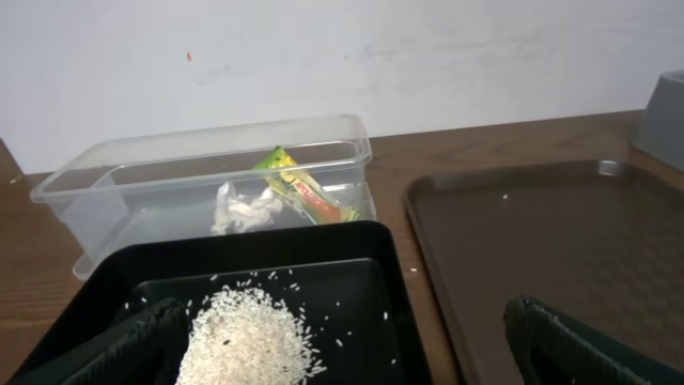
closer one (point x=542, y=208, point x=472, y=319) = point x=472, y=319
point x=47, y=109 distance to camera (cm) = 55
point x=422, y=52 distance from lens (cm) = 54
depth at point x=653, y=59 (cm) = 57
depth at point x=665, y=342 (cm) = 25
